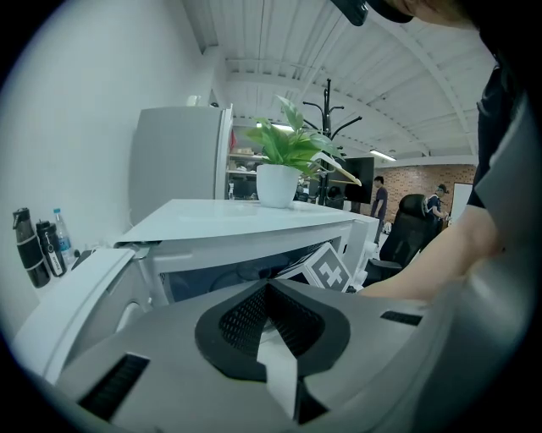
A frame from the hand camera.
the surface at [212, 120]-to-surface at [373, 278] depth gap (inches): 3
the surface at [281, 205]–the surface at [212, 120] distance (inches): 25
d(the surface at [174, 156], the surface at [242, 295]) (inches): 29
the surface at [373, 278] / the surface at [312, 233] distance (inches): 32
